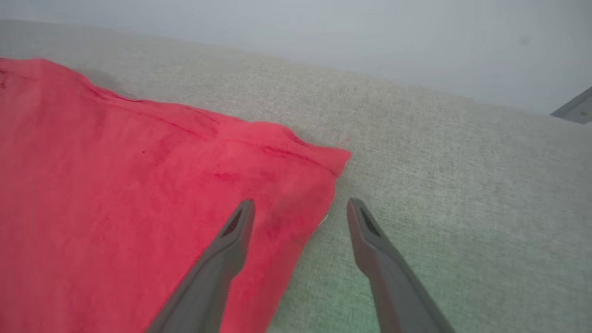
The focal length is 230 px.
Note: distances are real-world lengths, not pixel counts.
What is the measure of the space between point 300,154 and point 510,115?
0.181 m

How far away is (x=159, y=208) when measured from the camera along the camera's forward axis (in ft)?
0.539

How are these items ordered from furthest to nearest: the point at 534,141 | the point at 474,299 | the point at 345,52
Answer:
the point at 345,52 → the point at 534,141 → the point at 474,299

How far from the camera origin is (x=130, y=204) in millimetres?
167

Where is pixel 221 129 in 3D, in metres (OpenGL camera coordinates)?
(-0.064, 0.031, -0.201)

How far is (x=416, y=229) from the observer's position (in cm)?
14.7

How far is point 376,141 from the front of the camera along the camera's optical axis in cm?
17.7

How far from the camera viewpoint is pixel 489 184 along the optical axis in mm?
158

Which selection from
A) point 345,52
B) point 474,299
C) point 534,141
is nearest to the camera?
point 474,299

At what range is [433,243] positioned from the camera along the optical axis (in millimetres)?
143

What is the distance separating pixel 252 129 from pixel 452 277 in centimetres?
17.4

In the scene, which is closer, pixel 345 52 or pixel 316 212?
pixel 316 212

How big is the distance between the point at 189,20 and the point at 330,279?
15.08 inches

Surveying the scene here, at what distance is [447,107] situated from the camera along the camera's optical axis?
0.191 meters

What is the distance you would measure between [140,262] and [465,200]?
0.726ft

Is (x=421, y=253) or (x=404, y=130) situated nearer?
(x=421, y=253)

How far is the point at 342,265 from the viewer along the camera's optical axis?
0.139 m

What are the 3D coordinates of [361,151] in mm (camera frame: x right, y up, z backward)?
(51, 11, -174)

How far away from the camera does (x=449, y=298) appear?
13.1cm

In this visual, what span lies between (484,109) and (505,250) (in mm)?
116

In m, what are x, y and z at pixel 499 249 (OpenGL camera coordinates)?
(0.131, -0.054, -0.141)
